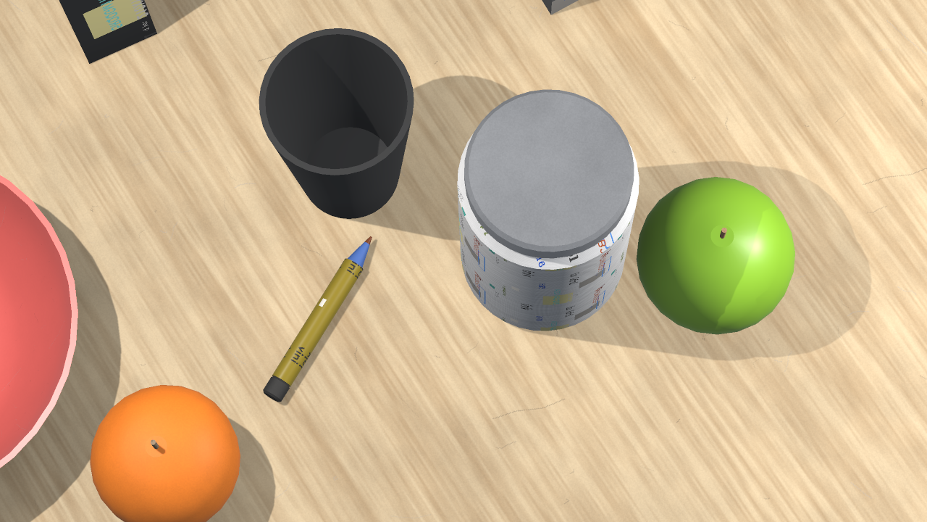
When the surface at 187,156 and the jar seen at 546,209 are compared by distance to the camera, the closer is the jar seen at 546,209.
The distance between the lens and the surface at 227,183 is 1207 millimeters.
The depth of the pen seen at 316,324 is 1176 millimeters.
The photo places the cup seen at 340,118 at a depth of 1199 millimeters.
